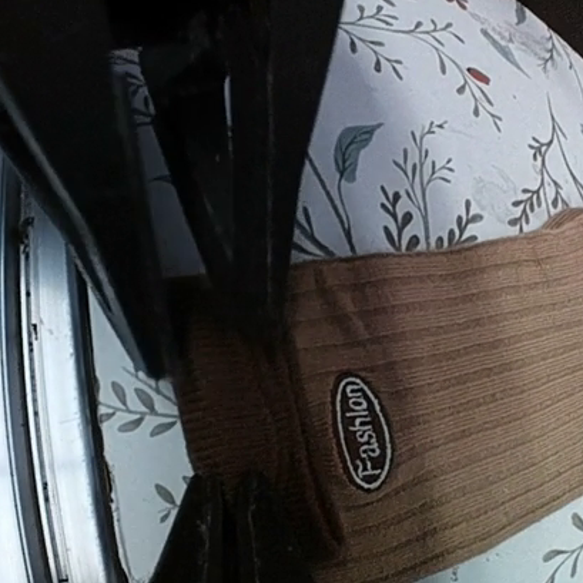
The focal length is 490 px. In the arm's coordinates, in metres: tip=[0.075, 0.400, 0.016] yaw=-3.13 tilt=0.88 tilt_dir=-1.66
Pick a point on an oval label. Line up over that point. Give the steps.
Oval label: at (359, 421)
Spot straight below the gripper: (231, 492)
Error right in the picture ≈ 0.030 m
Error up in the picture ≈ 0.015 m
Picture right, in the arm's axes = (cos(yaw), sin(yaw)) = (cos(-3.13), sin(-3.13)) = (-1.000, -0.012)
Picture up, in the arm's axes = (-sin(yaw), cos(yaw)) = (0.012, -1.000)
Move = error right × picture right + error up × picture up = 0.030 × (-1.000, -0.012) + 0.015 × (0.012, -1.000) = (-0.030, -0.015) m
New position = tip + move = (0.075, 0.400) + (-0.030, -0.015) = (0.045, 0.385) m
Length of the move = √((-0.030)² + (-0.015)²) = 0.034 m
Lined up to begin with (within 0.02 m)? 0.034 ≥ 0.02, so no
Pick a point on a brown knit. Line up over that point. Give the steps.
Brown knit: at (515, 359)
Spot straight below the gripper: (231, 492)
Error right in the picture ≈ 0.081 m
Error up in the picture ≈ 0.027 m
Picture right, in the arm's axes = (cos(yaw), sin(yaw)) = (cos(-3.13), sin(-3.13)) = (-1.000, -0.012)
Picture up, in the arm's axes = (-sin(yaw), cos(yaw)) = (0.012, -1.000)
Move = error right × picture right + error up × picture up = 0.081 × (-1.000, -0.012) + 0.027 × (0.012, -1.000) = (-0.081, -0.028) m
New position = tip + move = (0.075, 0.400) + (-0.081, -0.028) = (-0.006, 0.372) m
Length of the move = √((-0.081)² + (-0.028)²) = 0.086 m
Lined up to begin with (within 0.02 m)? 0.086 ≥ 0.02, so no
